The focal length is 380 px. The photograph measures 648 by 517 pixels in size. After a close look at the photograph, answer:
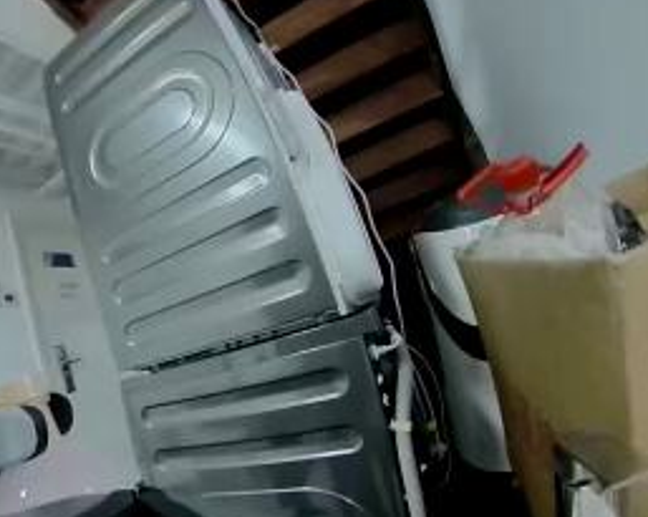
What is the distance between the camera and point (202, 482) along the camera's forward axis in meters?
0.63

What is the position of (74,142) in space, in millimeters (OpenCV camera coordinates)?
(-528, -280, 710)

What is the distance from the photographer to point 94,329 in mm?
2197

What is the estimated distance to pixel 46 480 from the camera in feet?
0.39

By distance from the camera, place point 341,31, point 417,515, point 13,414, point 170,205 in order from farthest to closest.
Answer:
point 341,31, point 170,205, point 417,515, point 13,414

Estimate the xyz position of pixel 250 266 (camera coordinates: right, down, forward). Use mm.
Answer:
(-117, 12, 633)

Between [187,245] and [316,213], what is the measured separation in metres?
0.23

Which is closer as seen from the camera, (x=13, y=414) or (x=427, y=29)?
(x=13, y=414)

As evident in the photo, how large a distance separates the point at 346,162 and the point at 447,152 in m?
0.57

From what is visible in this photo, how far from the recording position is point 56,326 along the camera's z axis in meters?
1.90

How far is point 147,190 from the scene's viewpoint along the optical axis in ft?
2.20

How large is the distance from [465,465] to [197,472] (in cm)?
92.6

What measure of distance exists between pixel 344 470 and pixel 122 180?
670 millimetres

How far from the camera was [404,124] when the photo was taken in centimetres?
205.1

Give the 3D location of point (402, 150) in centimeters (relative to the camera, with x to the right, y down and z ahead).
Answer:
(41.4, -54.6, 207.8)

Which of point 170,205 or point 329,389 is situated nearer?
point 329,389

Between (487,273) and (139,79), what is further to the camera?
(139,79)

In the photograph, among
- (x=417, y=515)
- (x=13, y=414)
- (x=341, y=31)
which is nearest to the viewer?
(x=13, y=414)

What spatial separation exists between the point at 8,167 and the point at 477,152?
2880 mm

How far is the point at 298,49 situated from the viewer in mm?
1603

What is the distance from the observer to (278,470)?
0.61 m

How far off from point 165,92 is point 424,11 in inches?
52.99

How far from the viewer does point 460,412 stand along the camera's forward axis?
3.966 ft
